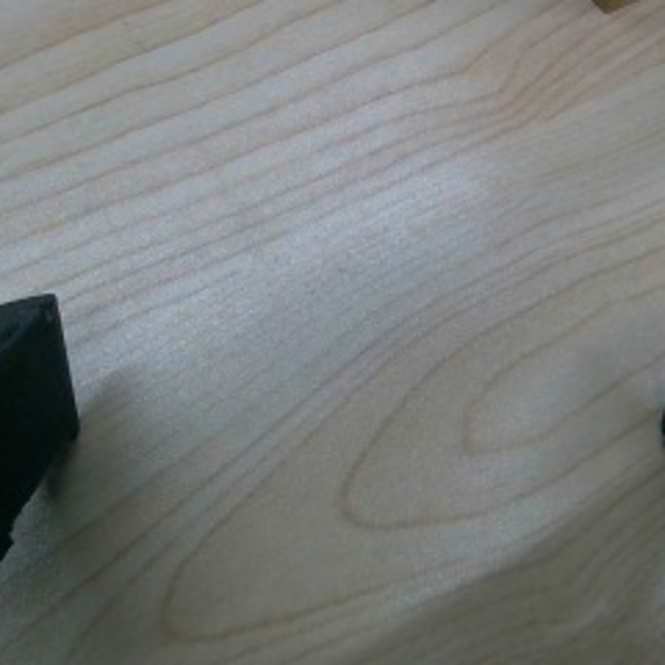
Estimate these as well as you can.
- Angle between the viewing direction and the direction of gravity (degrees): 21°
